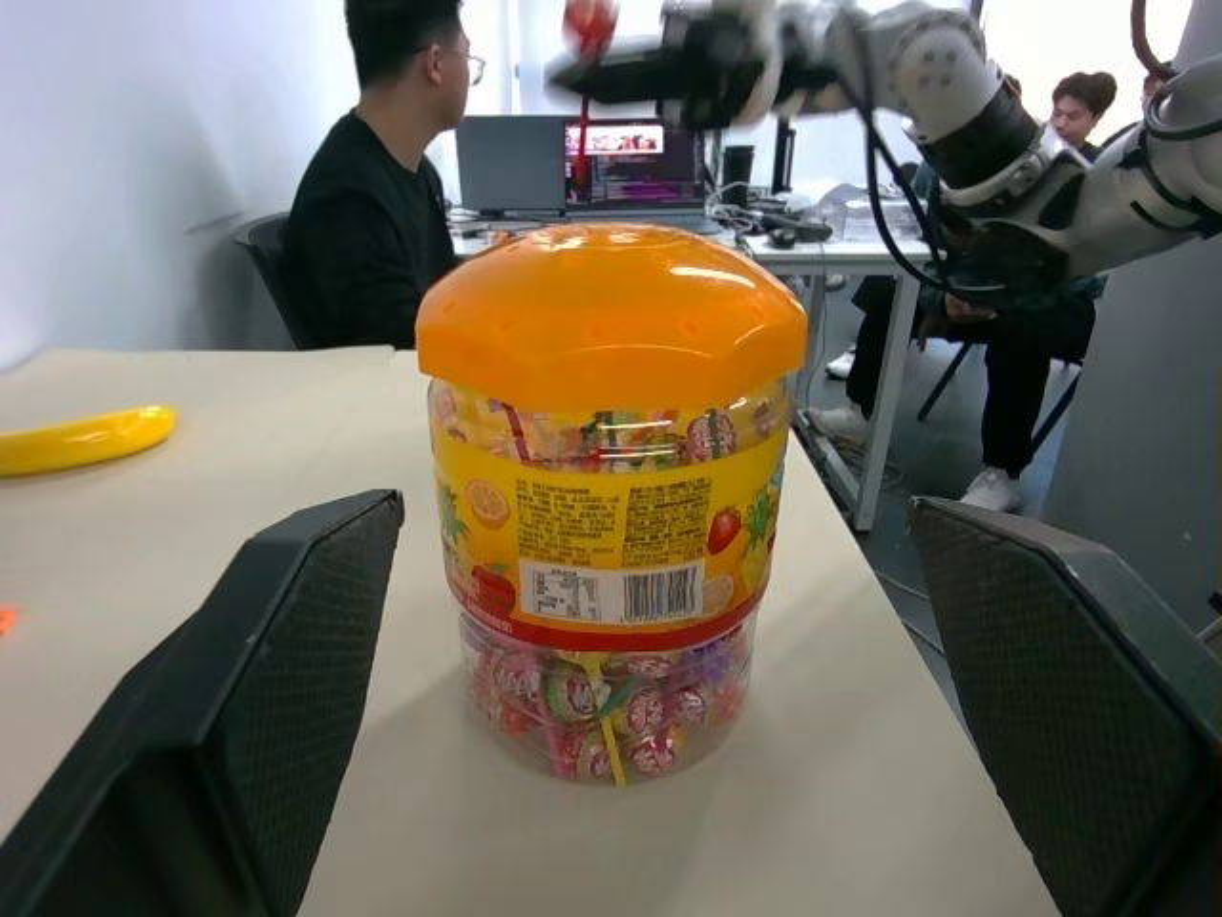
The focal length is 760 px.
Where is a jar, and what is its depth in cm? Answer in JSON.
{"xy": [611, 480], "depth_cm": 23.2}
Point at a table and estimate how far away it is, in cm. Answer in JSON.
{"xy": [230, 574], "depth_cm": 7.0}
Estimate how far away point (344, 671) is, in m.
0.080
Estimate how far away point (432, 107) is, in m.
1.151
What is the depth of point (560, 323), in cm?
22.1
